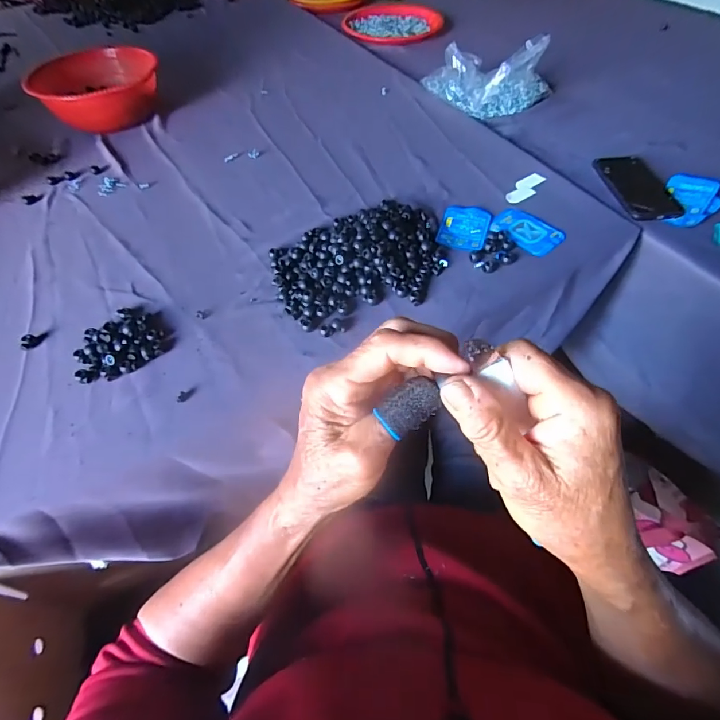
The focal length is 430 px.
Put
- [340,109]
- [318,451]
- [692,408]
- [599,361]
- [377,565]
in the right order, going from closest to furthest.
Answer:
[318,451] < [377,565] < [692,408] < [599,361] < [340,109]

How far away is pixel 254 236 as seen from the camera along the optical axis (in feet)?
2.09

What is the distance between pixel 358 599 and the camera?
33.8 cm

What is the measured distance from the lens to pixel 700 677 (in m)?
0.23

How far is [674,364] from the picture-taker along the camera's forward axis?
2.167 ft

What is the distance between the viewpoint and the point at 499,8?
1.27 metres

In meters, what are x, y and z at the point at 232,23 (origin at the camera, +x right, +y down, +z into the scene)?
(-0.361, -0.951, 1.231)

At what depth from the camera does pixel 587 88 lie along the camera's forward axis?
0.92 m

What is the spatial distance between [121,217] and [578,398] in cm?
72.8

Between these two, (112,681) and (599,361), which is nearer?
(112,681)

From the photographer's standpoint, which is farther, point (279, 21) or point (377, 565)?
point (279, 21)

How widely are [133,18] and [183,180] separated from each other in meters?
0.98

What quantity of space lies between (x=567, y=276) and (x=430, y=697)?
1.748 ft

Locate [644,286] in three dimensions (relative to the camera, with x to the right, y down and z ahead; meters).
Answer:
(0.428, -0.111, 0.654)

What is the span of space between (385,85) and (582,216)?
21.79 inches

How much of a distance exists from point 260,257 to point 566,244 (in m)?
0.42

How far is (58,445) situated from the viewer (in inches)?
17.71

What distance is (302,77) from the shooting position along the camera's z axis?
98.7cm

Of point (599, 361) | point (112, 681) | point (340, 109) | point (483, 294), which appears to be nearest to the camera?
point (112, 681)

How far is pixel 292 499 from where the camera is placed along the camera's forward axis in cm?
24.2

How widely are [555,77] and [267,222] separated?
0.76 meters

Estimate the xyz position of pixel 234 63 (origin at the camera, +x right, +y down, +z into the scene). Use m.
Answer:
(-0.303, -0.713, 1.050)
